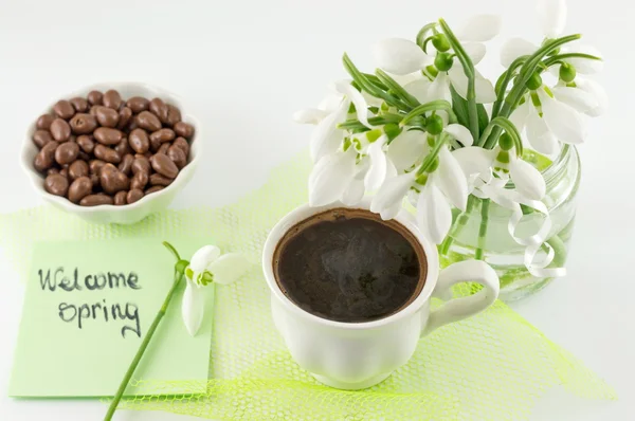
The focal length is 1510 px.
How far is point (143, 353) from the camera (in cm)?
68.8
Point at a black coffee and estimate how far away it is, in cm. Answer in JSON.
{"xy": [349, 266], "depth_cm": 64.0}
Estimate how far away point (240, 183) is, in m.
0.775
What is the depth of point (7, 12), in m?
0.860
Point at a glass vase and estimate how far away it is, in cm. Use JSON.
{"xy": [527, 226], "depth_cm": 67.2}
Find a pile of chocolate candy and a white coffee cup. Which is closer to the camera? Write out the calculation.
Pile of chocolate candy: at (111, 147), depth ≈ 74.5 cm
White coffee cup: at (375, 336), depth ≈ 62.3 cm
Comparison: 62.3 < 74.5
Answer: white coffee cup
